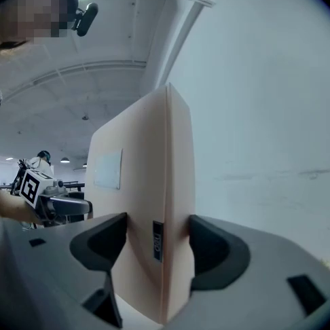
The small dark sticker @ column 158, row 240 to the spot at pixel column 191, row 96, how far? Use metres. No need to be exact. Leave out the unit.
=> 0.79
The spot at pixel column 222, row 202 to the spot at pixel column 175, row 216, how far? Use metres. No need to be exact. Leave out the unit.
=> 0.49
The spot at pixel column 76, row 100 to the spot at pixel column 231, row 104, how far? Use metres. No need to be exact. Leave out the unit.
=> 3.97
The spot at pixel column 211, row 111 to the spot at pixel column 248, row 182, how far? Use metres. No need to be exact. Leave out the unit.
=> 0.38
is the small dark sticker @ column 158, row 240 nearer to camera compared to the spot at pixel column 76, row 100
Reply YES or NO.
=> YES
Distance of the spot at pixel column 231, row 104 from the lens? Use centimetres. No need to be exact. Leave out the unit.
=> 36
